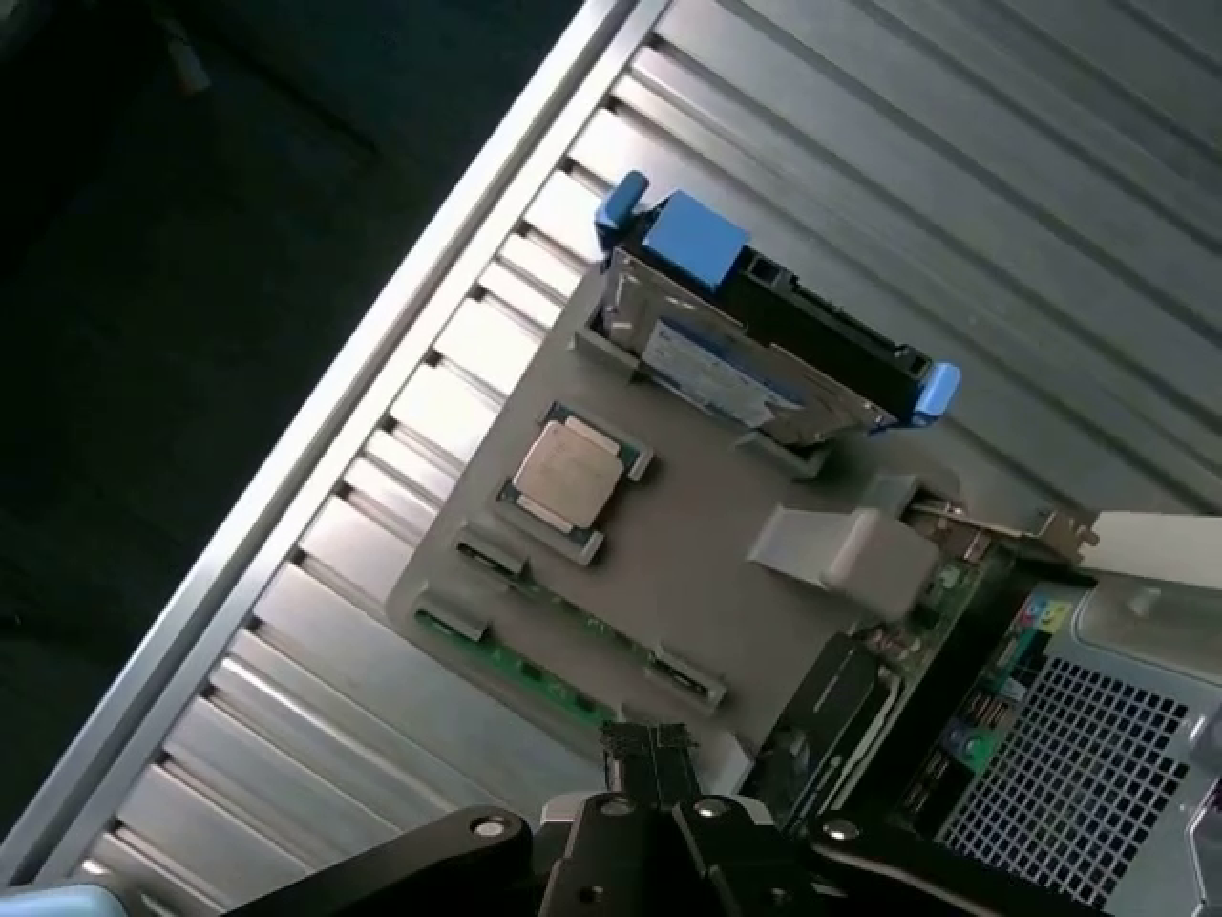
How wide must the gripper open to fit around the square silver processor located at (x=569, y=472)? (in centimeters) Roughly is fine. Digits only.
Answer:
4
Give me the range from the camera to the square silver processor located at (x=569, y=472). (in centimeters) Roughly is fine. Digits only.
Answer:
35
